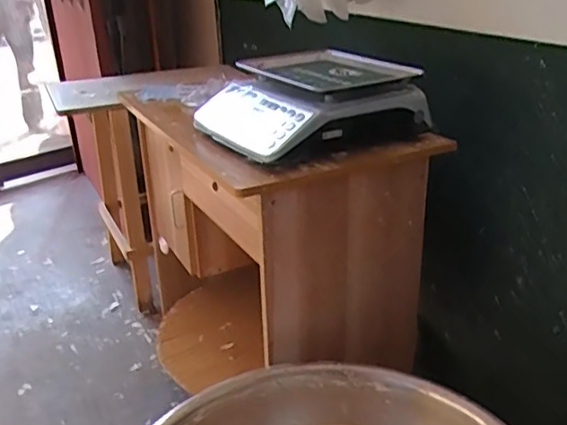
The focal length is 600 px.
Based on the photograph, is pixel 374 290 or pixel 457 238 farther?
pixel 457 238

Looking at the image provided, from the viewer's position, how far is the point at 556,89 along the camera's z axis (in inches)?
39.82

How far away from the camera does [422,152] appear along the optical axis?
40.48 inches

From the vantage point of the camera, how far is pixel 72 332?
6.388 feet

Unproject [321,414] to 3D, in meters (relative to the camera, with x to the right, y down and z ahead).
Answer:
(0.065, 0.347, 1.029)

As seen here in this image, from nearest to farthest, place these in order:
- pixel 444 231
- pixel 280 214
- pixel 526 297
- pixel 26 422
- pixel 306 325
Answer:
pixel 280 214 < pixel 306 325 < pixel 526 297 < pixel 444 231 < pixel 26 422

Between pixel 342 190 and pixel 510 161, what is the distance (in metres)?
0.39

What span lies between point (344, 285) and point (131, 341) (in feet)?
3.20

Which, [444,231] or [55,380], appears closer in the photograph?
[444,231]

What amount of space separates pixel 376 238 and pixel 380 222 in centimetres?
3.3

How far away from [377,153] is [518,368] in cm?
64.9

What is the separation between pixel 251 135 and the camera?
3.693 ft

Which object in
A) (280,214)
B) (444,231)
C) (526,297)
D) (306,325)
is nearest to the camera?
(280,214)

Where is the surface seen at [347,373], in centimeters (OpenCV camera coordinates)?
(11.2, 28.1, 104.6)

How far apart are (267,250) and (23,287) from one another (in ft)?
5.19

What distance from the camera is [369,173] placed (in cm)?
100.2

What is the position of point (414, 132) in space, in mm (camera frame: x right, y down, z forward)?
(231, -141, 1054)

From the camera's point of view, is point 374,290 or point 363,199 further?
point 374,290

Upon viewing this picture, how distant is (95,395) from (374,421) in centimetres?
95.4

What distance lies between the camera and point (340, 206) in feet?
3.31

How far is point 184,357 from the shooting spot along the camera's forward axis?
141.6cm

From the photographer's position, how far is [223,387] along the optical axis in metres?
1.00

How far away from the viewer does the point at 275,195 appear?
3.115 ft
